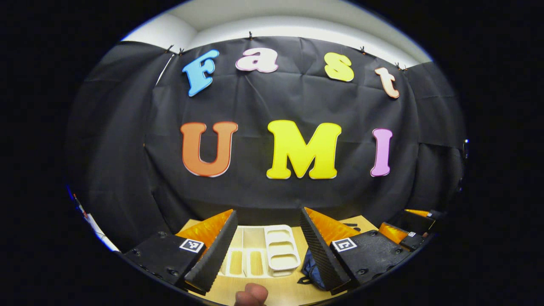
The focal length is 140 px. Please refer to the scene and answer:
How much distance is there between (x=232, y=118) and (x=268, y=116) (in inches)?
6.28

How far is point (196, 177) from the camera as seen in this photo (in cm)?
57.2

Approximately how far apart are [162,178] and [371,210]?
1270 mm

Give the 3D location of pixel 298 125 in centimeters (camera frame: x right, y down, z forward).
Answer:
(12.4, -14.7, 57.7)

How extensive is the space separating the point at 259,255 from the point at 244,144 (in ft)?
1.838

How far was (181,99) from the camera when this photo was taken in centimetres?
51.9

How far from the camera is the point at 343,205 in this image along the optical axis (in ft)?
2.023

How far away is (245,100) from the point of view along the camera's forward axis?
1.819 feet

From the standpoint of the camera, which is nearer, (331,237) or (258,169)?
(331,237)

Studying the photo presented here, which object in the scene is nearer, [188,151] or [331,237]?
[331,237]

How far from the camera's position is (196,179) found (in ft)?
1.884

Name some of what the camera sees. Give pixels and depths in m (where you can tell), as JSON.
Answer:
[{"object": "wooden bench", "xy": [283, 288]}, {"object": "blue schoolbag", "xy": [312, 268]}, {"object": "white bookshelf", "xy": [263, 255], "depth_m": 0.414}]

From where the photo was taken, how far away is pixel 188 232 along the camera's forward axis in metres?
0.075

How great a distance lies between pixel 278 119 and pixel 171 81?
2.163 ft

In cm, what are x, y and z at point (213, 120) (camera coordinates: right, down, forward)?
(-26.1, -17.3, 55.0)

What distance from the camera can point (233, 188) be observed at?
1.971 ft

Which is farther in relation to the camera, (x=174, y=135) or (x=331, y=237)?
(x=174, y=135)

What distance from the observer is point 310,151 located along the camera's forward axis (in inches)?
23.18
